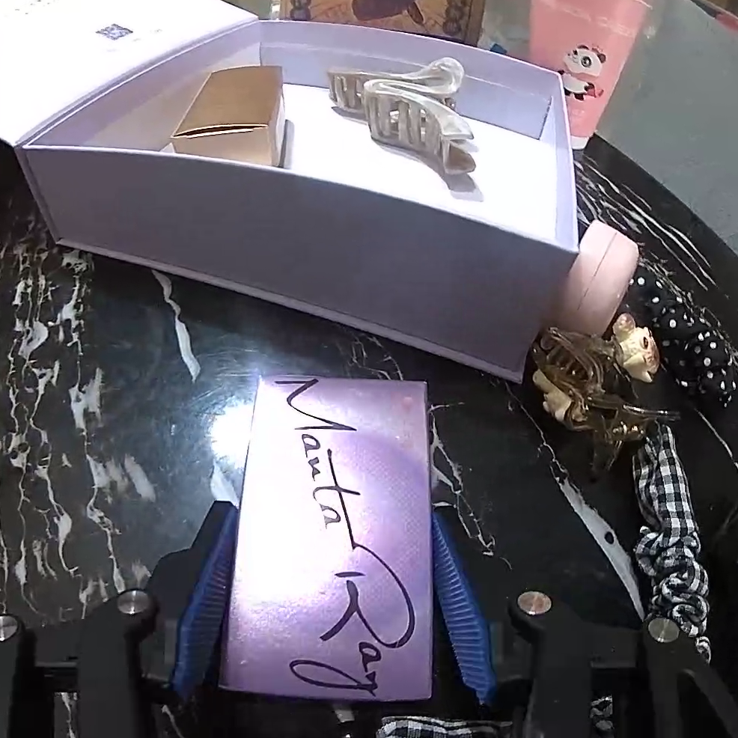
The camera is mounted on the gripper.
[request] the lilac box @ (328, 616), width
Use a full sentence.
[reply] The lilac box @ (328, 616) measures 4.7 centimeters across.
[request] For the gold box @ (233, 120) and the lilac box @ (328, 616), whose distance to the camera is larger? Use a full sentence.
[reply] Comparing the gold box @ (233, 120) with the lilac box @ (328, 616), the object at greater depth is the gold box.
